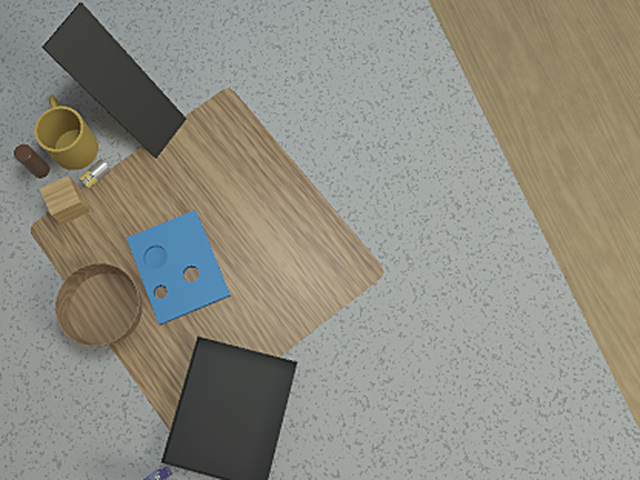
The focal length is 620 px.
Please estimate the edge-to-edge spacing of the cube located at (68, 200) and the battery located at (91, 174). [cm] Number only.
1.0

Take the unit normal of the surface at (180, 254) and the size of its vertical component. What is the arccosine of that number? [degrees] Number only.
0

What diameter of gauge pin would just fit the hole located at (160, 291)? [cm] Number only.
2.3

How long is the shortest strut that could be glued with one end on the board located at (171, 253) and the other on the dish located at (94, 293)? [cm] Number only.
1.1

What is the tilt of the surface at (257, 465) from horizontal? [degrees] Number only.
0

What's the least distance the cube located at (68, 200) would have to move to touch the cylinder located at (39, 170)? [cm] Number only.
4.3

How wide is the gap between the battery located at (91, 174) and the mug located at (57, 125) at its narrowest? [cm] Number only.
1.4

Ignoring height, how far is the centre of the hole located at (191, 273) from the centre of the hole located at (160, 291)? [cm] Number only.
5.7

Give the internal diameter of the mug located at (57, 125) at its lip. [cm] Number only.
7.2

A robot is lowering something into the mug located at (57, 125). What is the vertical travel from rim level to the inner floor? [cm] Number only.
7.6

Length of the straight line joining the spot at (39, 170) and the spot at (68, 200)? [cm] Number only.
9.1

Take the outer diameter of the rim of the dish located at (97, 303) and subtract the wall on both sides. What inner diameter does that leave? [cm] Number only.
13.0

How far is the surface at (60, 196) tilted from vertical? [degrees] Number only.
90

